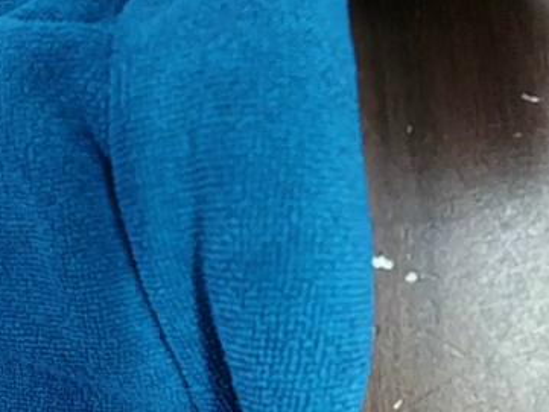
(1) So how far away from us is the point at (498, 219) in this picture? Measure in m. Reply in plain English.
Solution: The point at (498, 219) appears at a camera distance of 0.106 meters.
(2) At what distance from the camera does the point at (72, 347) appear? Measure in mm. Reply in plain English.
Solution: Seen from the camera, the point at (72, 347) lies at a depth of 101 millimeters.
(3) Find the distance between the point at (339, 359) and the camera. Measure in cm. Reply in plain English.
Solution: The point at (339, 359) lies at roughly 7.4 centimeters from the camera.
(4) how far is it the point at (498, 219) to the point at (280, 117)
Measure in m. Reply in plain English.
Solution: Going straight from the point at (498, 219) to the point at (280, 117) covers 0.058 meters.
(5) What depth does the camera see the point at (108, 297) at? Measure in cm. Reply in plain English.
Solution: Along the camera's viewing axis, the point at (108, 297) is 10.1 centimeters out.
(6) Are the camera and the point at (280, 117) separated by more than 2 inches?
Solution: Yes
